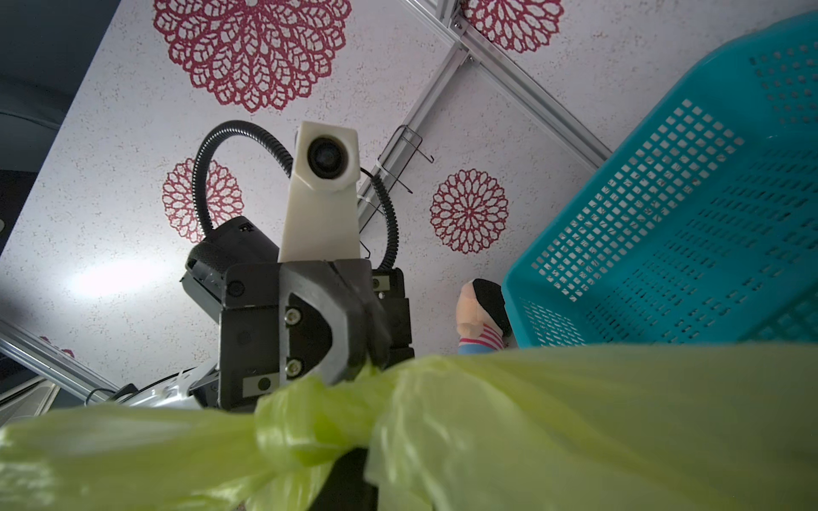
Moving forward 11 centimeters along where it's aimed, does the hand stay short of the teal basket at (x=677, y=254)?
Yes
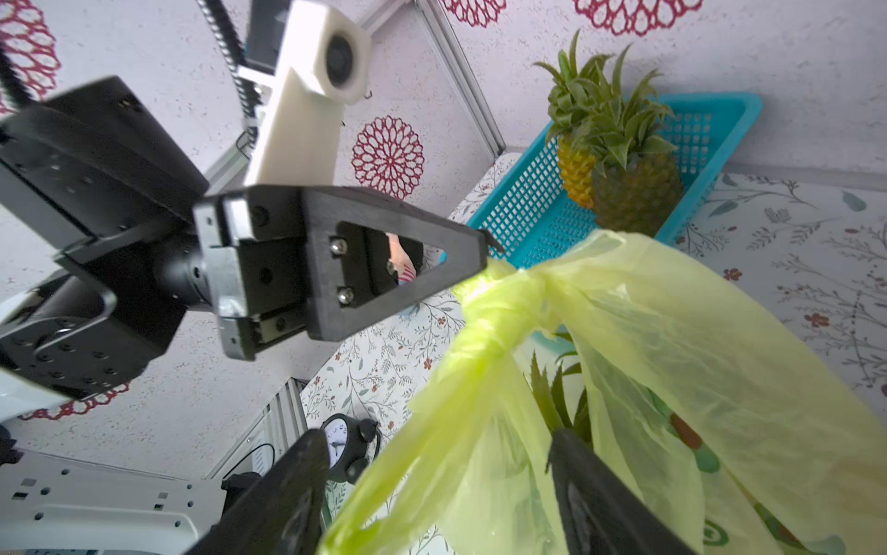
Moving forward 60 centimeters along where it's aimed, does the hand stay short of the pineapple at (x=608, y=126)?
No
